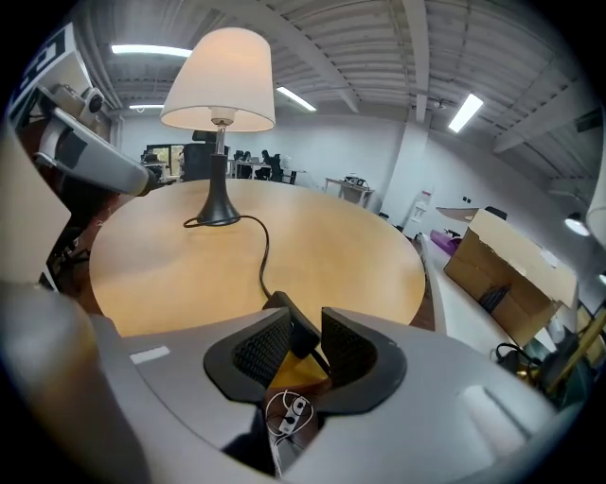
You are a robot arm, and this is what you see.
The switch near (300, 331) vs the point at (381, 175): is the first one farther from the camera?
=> Nope
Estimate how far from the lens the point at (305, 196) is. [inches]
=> About 27.5 in
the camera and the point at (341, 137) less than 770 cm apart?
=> Yep
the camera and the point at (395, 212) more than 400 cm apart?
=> Nope
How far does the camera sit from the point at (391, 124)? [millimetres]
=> About 2594 mm
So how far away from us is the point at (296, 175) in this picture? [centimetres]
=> About 455.2 cm
